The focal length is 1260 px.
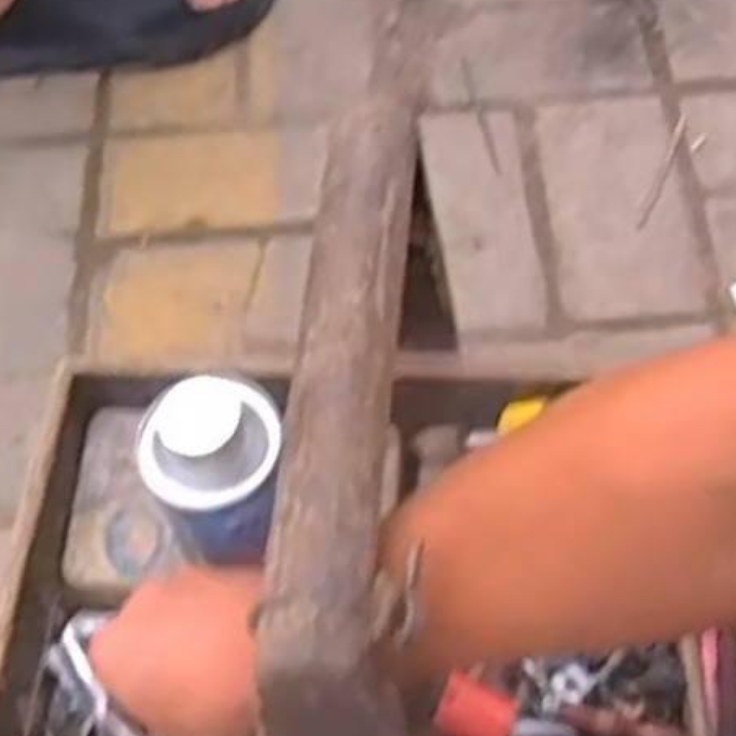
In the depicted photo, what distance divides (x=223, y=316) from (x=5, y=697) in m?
0.292

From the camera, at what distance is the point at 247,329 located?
79.2 centimetres

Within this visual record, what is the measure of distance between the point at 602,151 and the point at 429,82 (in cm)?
13.8

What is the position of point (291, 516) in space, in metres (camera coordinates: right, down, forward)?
(-0.024, 0.047, 0.404)

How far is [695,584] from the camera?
35.9 centimetres

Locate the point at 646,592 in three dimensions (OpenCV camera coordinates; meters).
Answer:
(0.082, 0.066, 0.369)

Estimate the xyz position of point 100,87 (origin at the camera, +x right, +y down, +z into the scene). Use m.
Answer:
(-0.193, -0.202, 0.906)

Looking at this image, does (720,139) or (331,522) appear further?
(720,139)

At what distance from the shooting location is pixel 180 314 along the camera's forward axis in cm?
79.5

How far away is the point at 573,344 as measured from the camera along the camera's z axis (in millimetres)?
757

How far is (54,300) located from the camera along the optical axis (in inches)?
31.88

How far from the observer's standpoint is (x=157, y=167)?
0.872 m

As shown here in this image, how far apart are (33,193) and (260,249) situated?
6.50 inches

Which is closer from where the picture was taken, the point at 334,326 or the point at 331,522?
the point at 331,522

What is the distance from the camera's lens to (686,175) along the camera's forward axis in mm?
836

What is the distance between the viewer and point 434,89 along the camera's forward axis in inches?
35.36

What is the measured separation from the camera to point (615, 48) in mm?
896

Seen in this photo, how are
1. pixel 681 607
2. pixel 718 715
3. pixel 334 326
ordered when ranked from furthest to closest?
pixel 718 715 → pixel 334 326 → pixel 681 607

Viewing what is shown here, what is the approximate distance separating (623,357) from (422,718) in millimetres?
264

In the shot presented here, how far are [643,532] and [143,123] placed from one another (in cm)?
62.4

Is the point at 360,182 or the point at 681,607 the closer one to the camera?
the point at 681,607

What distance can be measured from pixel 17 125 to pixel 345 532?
0.587 m

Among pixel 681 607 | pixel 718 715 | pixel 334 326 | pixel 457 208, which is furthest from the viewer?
pixel 457 208
